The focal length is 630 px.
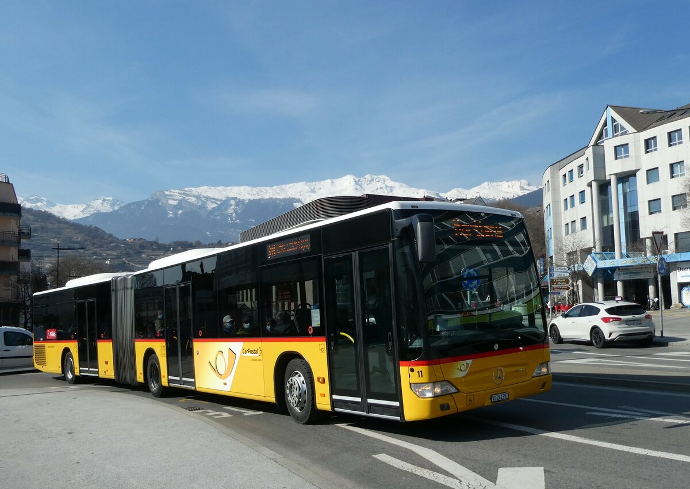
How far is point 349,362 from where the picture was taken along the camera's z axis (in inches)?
331

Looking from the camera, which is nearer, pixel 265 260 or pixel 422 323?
pixel 422 323

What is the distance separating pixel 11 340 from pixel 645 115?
60.8 metres

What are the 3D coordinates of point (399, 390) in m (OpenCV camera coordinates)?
(0.66, 1.77, 7.56)

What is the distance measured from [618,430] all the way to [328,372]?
3780 millimetres

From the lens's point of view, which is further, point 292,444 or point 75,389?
point 75,389

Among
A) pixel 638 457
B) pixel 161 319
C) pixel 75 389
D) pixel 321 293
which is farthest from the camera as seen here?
pixel 75 389

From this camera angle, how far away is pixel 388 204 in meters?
7.96

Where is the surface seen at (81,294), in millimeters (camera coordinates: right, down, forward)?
(-7914, 1496, 18844)

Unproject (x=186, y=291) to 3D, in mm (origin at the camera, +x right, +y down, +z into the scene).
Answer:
(-3331, 985, 13172)

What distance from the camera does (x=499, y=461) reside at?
21.4ft

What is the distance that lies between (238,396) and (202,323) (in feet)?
6.27

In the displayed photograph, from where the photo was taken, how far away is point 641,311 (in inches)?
827

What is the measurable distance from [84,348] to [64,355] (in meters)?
1.86

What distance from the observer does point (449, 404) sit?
24.3 ft

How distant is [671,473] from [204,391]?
29.6ft

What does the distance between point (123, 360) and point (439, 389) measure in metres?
11.6

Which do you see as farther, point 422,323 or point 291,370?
point 291,370

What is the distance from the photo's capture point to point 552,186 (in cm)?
7850

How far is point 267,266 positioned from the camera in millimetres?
10328

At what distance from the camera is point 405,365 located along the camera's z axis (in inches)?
295

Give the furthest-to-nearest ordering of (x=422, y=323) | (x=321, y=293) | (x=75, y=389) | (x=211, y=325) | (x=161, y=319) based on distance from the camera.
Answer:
1. (x=75, y=389)
2. (x=161, y=319)
3. (x=211, y=325)
4. (x=321, y=293)
5. (x=422, y=323)

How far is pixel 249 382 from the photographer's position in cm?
1082
